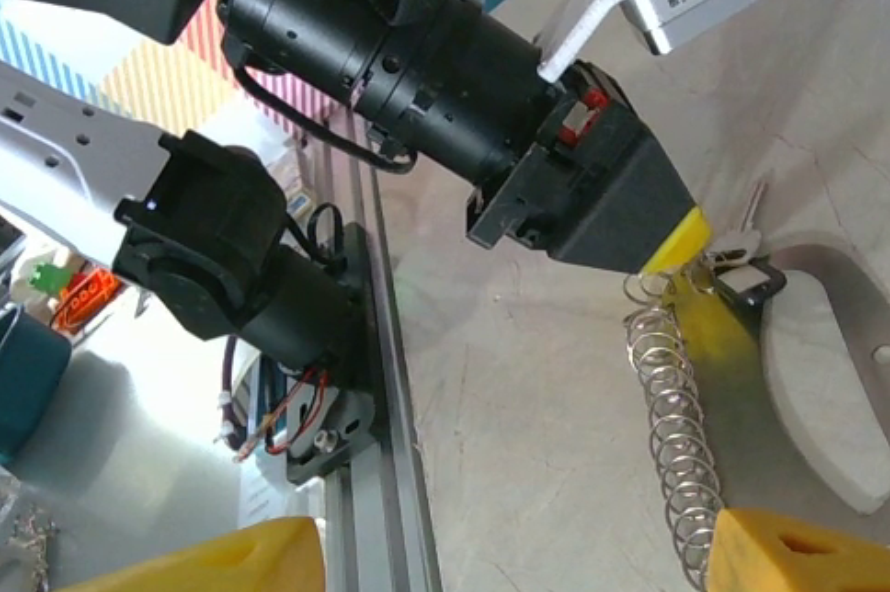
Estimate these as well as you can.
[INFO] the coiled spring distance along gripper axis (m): 0.168
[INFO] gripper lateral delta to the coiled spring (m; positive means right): 0.067
